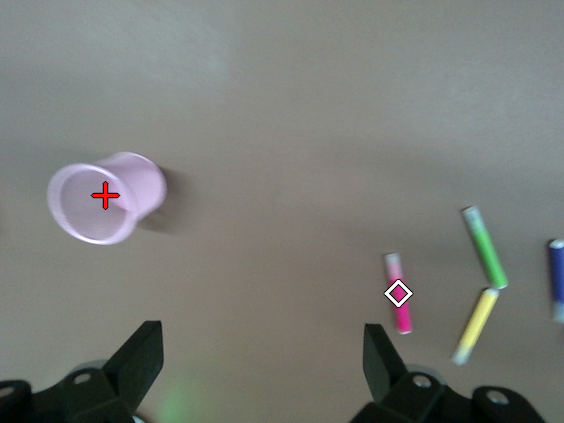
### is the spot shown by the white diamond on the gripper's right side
yes

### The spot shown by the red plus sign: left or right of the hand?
left

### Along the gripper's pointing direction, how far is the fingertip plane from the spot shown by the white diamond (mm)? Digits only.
318

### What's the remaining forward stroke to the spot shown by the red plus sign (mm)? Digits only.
292

